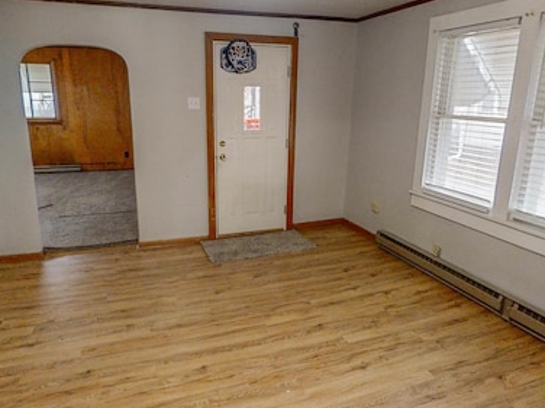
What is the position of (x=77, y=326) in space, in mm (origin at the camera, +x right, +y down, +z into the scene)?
(-1353, 844, 2733)

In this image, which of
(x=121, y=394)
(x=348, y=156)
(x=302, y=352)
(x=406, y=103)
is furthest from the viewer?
(x=348, y=156)

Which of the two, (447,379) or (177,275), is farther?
(177,275)

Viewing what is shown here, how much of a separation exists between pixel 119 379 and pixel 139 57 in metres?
2.79

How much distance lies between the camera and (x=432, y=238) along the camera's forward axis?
3.64 m

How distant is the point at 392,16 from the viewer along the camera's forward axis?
12.8 ft

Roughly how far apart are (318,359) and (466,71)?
8.22 feet

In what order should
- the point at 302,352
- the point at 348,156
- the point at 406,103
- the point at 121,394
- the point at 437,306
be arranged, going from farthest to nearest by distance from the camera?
the point at 348,156
the point at 406,103
the point at 437,306
the point at 302,352
the point at 121,394

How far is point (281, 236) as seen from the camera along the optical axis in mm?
4496

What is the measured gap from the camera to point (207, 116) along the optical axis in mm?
4032

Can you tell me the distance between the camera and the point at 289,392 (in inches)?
86.1

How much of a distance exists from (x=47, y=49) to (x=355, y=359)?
765cm

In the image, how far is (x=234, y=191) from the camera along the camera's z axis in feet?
14.4

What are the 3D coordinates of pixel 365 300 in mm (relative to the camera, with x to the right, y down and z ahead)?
(722, 748, 3164)

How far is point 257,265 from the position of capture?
377 centimetres

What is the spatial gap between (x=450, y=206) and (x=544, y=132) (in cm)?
93

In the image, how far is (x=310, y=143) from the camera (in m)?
4.59

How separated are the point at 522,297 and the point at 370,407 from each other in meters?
1.50

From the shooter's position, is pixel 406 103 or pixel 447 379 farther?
pixel 406 103

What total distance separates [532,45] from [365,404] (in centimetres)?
244

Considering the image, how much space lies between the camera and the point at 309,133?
4545 mm

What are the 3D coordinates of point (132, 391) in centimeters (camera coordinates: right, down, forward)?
(-76, 101, 216)

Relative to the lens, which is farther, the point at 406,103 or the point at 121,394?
the point at 406,103
